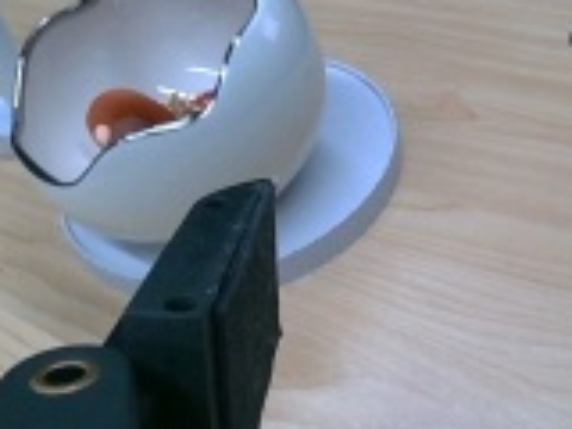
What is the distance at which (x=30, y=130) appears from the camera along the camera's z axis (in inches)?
13.78

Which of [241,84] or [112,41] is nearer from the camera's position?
[241,84]

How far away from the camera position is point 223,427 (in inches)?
3.10

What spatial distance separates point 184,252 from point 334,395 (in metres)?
0.213

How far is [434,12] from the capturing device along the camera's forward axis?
0.466 m

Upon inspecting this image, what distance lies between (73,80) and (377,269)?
0.166m

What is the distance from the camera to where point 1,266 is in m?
0.390

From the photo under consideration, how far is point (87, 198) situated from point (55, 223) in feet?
0.368

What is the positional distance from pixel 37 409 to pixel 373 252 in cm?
27.6

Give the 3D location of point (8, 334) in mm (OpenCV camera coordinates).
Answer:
(-119, 52, 355)

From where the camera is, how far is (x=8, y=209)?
1.388 feet

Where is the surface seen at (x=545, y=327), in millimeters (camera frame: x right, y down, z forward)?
(99, 43, 287)

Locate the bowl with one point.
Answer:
(166, 101)

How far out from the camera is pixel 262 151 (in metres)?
0.298

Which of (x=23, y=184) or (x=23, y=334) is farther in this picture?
(x=23, y=184)

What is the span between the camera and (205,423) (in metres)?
0.077

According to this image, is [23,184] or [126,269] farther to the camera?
[23,184]

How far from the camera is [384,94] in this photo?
41.8cm
